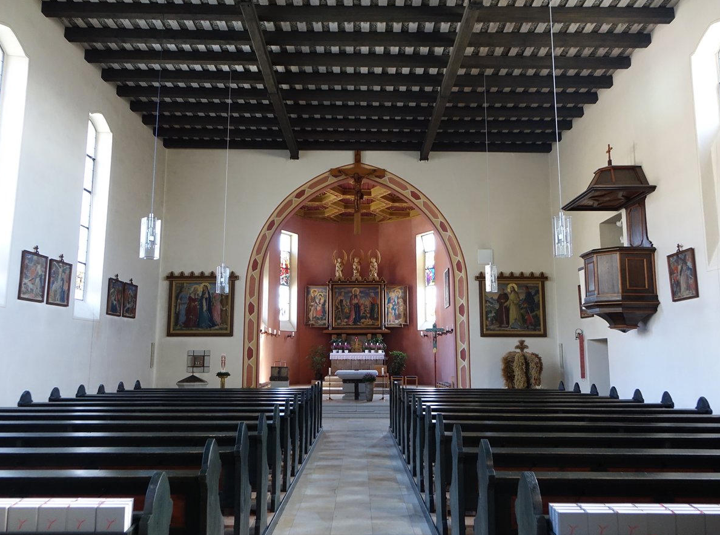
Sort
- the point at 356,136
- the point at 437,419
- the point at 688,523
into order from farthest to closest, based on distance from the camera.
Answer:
1. the point at 356,136
2. the point at 437,419
3. the point at 688,523

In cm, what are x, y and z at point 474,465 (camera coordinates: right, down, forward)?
(76, 130, 367)

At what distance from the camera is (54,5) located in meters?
8.40

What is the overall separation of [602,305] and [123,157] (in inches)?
375

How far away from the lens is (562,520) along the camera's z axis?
6.79 feet

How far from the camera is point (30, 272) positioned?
8.11 metres

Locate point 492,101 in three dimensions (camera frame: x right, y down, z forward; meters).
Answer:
(2.65, -3.32, 11.13)

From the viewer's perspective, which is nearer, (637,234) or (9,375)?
(9,375)

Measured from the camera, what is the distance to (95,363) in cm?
1011

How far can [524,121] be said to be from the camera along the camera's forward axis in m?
12.5

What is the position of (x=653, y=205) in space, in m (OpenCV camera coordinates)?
(4.65, -0.98, 8.81)

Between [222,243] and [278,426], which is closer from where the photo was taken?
[278,426]

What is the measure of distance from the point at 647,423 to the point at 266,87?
27.4 ft

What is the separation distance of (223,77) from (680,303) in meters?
8.51

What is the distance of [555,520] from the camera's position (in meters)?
2.10

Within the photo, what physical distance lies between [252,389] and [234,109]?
5869 millimetres

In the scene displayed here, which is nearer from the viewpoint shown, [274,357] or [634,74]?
[634,74]

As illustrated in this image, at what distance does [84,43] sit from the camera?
377 inches

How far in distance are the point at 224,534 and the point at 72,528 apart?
2461 millimetres

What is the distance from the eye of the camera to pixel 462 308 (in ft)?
43.9

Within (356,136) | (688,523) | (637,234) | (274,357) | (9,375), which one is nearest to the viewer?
(688,523)

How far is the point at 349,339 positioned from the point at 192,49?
1122cm

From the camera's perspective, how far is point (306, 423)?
25.8ft
